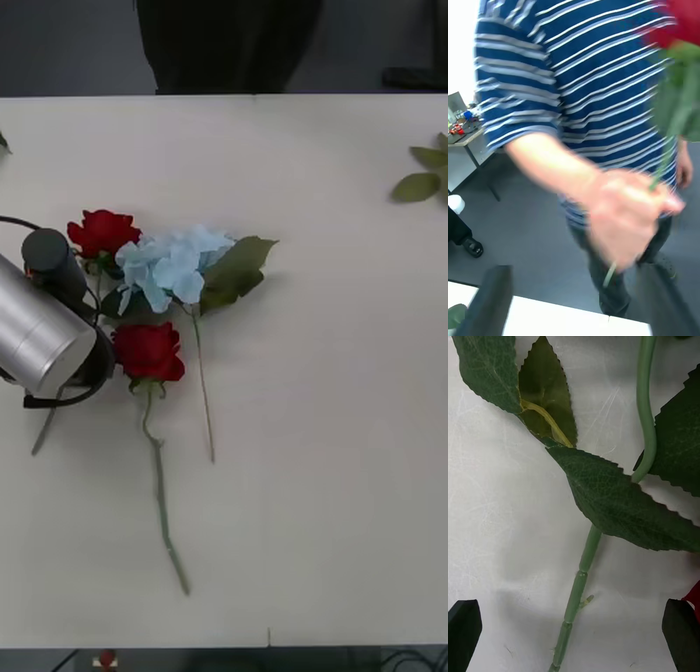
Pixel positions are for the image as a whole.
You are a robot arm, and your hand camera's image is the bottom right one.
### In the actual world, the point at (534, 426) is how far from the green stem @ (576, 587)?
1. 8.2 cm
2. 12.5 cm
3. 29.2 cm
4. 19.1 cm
1. 8.2 cm

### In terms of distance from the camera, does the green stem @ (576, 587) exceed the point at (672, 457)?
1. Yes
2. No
1. Yes

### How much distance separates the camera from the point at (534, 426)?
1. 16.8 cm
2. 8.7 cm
2. 8.7 cm

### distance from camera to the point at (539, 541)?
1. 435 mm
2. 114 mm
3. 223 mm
2. 114 mm

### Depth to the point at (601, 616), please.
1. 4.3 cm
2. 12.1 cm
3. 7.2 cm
2. 12.1 cm

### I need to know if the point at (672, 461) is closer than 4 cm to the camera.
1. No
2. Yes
1. No

